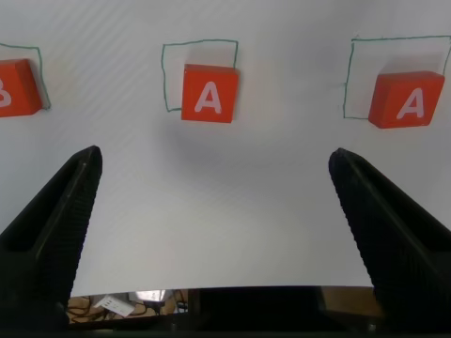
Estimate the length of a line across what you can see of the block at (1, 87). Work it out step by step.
Physical size ~ 3.0 cm
Edge pixels: (0, 61), (4, 116)
Apparent size = sqrt((4 - 0)**2 + (116 - 61)**2) = 55 px
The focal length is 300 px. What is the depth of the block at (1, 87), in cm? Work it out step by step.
Depth = focal length * physical size / apparent size = 300 * 3.0 / 55 = 16.4 cm
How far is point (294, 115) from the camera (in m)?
0.188
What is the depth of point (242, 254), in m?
0.246
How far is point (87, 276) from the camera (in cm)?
25.5
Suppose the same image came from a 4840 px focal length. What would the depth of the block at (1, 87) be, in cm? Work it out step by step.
Depth = focal length * physical size / apparent size = 4840 * 3.0 / 55 = 264.0 cm
